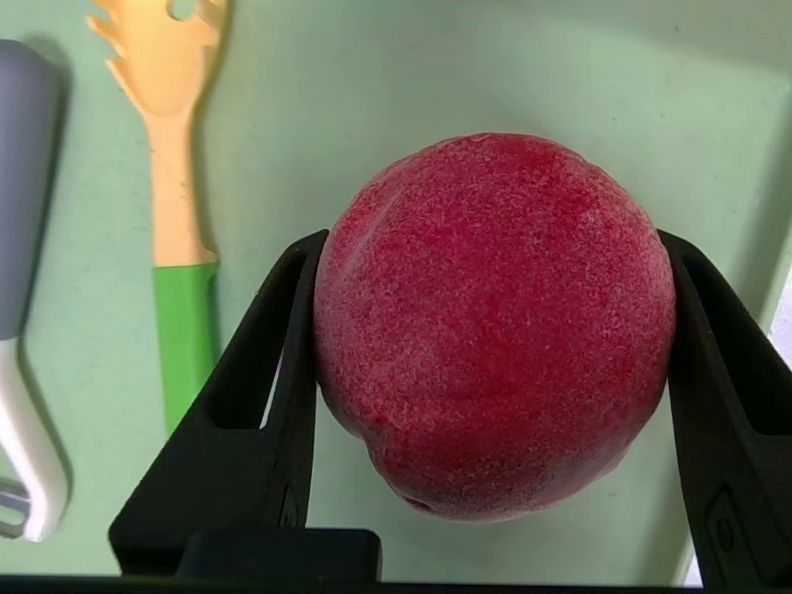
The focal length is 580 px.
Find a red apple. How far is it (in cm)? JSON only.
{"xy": [494, 292], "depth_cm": 9.1}
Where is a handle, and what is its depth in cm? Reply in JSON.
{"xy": [12, 87], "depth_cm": 16.1}
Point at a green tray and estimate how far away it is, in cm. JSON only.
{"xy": [665, 58], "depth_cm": 15.9}
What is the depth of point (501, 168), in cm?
9.9
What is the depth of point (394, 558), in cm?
16.7
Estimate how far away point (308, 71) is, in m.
0.175
